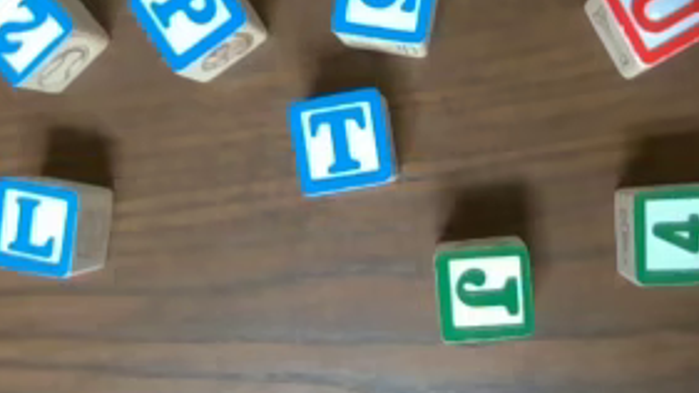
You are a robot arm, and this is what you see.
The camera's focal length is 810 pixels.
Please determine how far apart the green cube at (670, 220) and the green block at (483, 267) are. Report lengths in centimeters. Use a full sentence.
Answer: The Euclidean distance from the green cube at (670, 220) to the green block at (483, 267) measures 5.9 cm.
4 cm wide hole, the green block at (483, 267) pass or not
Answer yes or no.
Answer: Yes.
